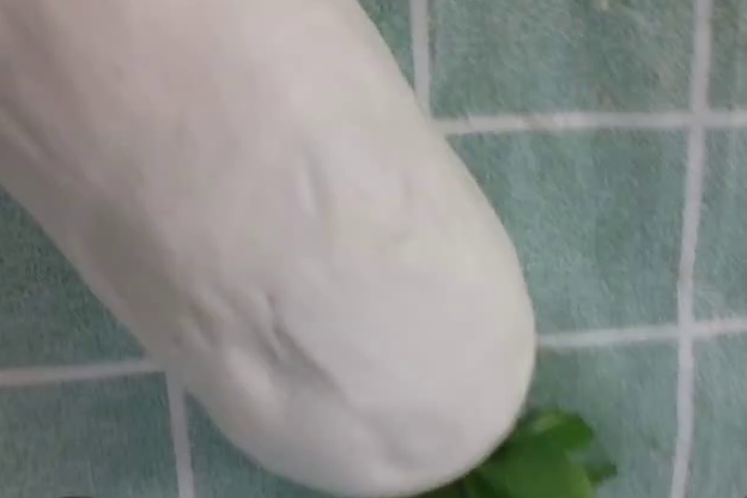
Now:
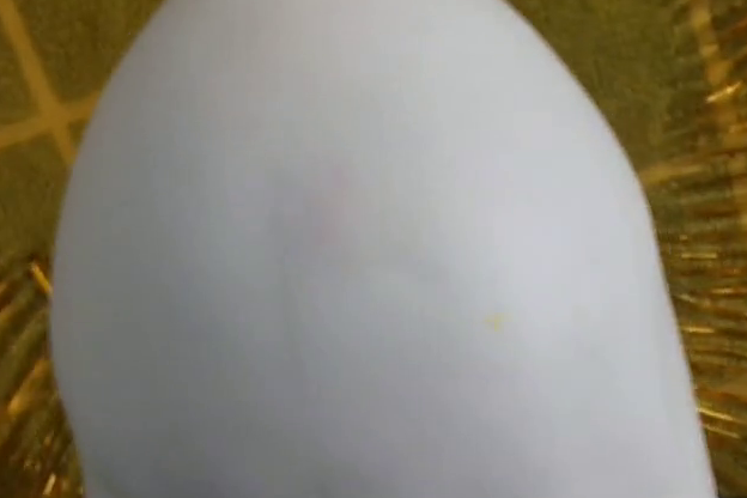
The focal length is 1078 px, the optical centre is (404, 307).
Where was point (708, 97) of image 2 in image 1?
out of view
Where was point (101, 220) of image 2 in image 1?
moved
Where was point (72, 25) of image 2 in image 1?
out of view
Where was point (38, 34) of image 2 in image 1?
out of view
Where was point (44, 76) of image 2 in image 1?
out of view
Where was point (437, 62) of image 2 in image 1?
out of view
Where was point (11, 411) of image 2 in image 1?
out of view
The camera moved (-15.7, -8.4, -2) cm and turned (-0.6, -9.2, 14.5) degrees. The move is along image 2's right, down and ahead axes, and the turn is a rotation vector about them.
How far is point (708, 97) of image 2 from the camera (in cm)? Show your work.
Same point in image 1: out of view, so can't triangulate
Estimated depth ≈ 16.5 cm
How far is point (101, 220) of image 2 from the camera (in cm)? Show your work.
Same point in image 1: it moved, so can't triangulate
Estimated depth ≈ 7.5 cm
